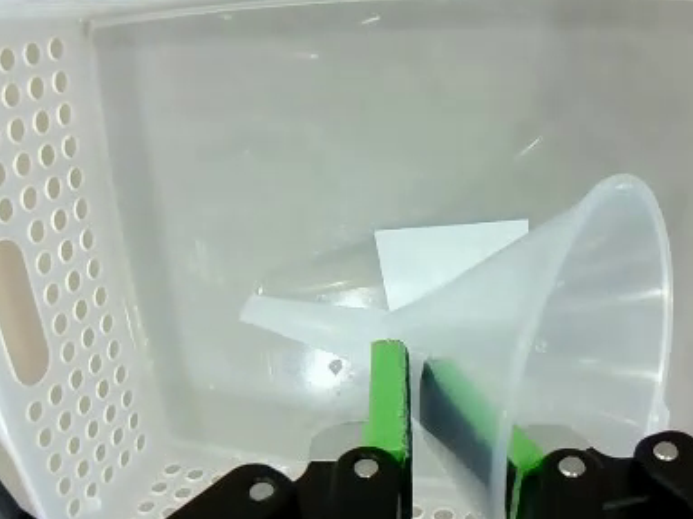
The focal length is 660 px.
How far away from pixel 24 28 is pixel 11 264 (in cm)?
8.2

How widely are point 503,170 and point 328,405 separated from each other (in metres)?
0.114

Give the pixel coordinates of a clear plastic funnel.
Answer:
[598, 317]

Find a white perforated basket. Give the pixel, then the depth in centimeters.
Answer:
[0, 134], 19.2 centimeters

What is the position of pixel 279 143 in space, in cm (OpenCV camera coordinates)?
(-2.2, -3.8, 21.5)

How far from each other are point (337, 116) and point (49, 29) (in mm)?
106

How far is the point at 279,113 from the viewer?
210mm

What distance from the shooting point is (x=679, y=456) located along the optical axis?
101 millimetres

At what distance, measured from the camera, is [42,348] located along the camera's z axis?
231mm

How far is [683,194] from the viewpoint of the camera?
0.181m

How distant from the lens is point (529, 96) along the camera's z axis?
0.184 meters

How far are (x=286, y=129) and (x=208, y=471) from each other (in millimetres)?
156

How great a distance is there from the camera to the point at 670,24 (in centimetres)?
16.3

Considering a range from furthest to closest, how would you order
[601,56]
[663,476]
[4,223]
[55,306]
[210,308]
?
[210,308] > [55,306] > [4,223] > [601,56] > [663,476]

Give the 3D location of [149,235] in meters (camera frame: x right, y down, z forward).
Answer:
(-0.076, -0.008, 0.245)

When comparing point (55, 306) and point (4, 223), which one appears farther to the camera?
point (55, 306)

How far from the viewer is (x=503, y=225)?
0.202 meters

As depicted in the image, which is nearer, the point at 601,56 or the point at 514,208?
the point at 601,56

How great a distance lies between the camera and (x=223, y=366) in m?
0.259
